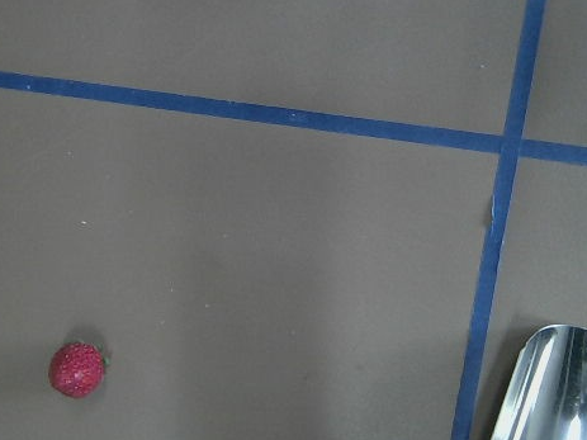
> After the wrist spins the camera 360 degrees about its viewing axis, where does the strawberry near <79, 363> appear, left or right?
left
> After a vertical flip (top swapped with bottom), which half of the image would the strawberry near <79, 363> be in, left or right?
left
